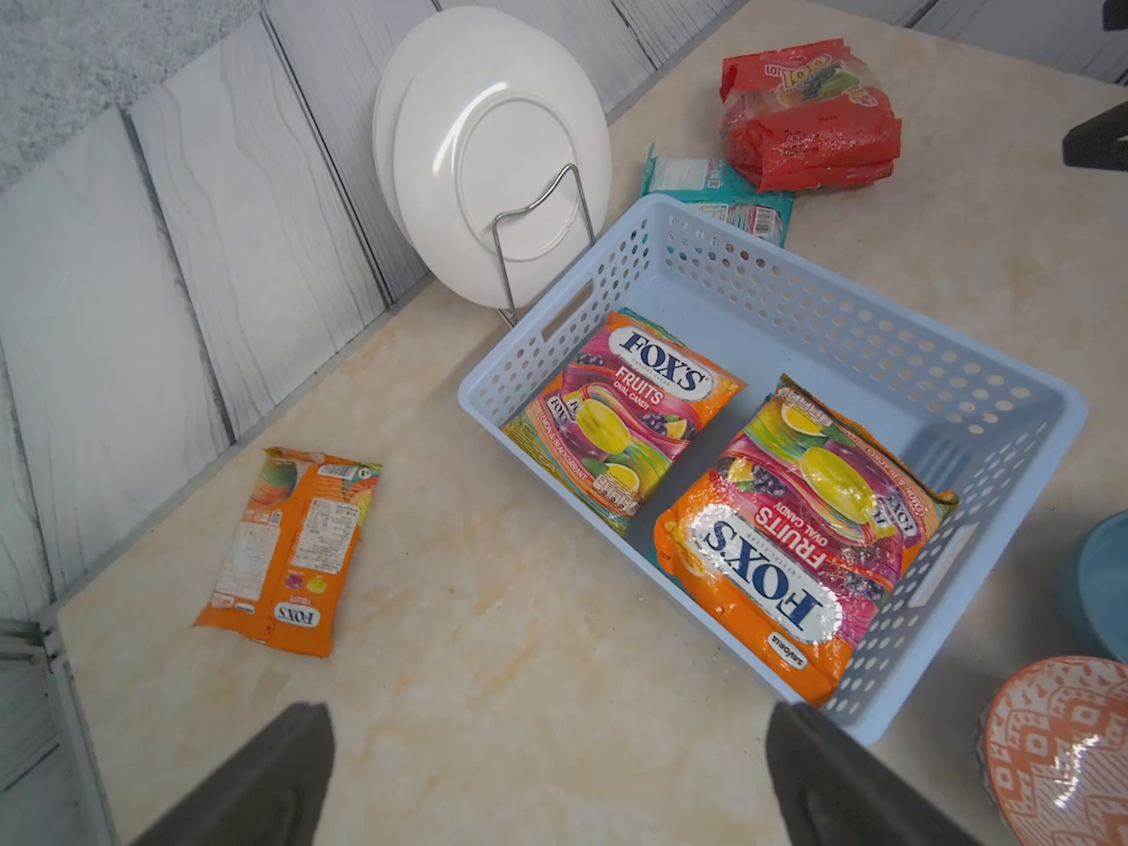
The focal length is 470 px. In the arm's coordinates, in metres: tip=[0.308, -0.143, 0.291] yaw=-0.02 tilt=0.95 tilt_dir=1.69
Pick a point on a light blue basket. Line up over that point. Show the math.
Light blue basket: pixel (981, 421)
Spot straight below the gripper: (612, 704)
Offset right in the image ≈ 0.274 m
Offset up in the image ≈ 0.167 m
Image right, in the arm's axes = (cos(yaw), sin(yaw)) = (cos(-0.02), sin(-0.02)) = (1.000, -0.020)
Image up, in the arm's axes = (-sin(yaw), cos(yaw)) = (0.020, 1.000)
Move = offset right × image right + offset up × image up = 0.274 × (1.000, -0.020) + 0.167 × (0.020, 1.000) = (0.277, 0.162) m
Target = tip + move = (0.308, -0.143) + (0.277, 0.162) = (0.585, 0.019) m
Length of the move = √(0.277² + 0.162²) = 0.321 m
Lined up before the move (within 0.02 m)? 0.321 ≥ 0.02, so no
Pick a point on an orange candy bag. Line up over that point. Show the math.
Orange candy bag: pixel (281, 579)
Spot straight below the gripper: (612, 704)
Offset right in the image ≈ -0.278 m
Offset up in the image ≈ 0.091 m
Image right, in the arm's axes = (cos(yaw), sin(yaw)) = (cos(-0.02), sin(-0.02)) = (1.000, -0.020)
Image up, in the arm's axes = (-sin(yaw), cos(yaw)) = (0.020, 1.000)
Move = offset right × image right + offset up × image up = -0.278 × (1.000, -0.020) + 0.091 × (0.020, 1.000) = (-0.276, 0.097) m
Target = tip + move = (0.308, -0.143) + (-0.276, 0.097) = (0.032, -0.046) m
Length of the move = √((-0.276)² + 0.097²) = 0.293 m
Lined up before the move (within 0.02 m)? 0.293 ≥ 0.02, so no
